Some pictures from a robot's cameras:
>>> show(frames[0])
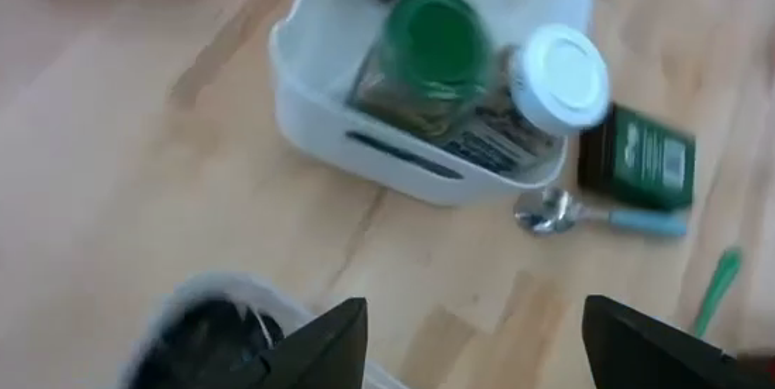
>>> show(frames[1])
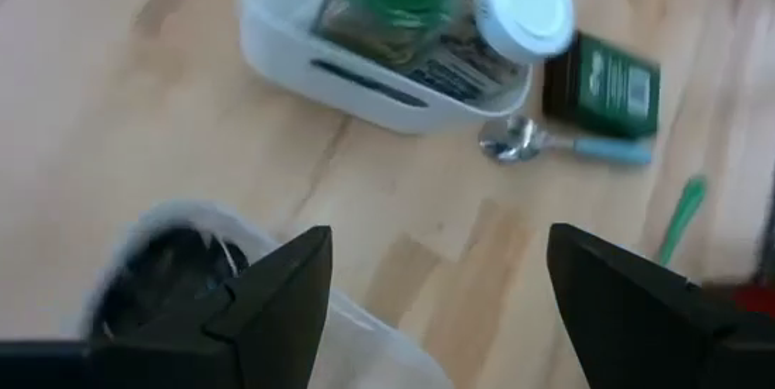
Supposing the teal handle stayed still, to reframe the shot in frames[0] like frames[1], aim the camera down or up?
Down.

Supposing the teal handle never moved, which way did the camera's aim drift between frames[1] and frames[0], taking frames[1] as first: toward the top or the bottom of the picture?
The top.

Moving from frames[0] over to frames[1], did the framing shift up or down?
Down.

